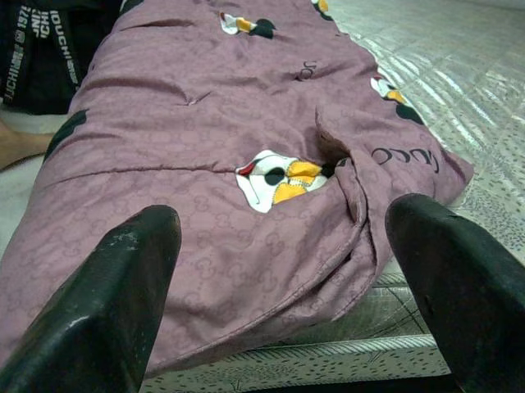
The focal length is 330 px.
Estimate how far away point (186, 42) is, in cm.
58.7
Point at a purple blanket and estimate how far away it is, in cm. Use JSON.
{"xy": [244, 118], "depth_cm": 41.5}
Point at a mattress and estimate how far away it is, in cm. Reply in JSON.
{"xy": [451, 57], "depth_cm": 82.8}
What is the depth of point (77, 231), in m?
0.27
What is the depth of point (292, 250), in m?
0.24
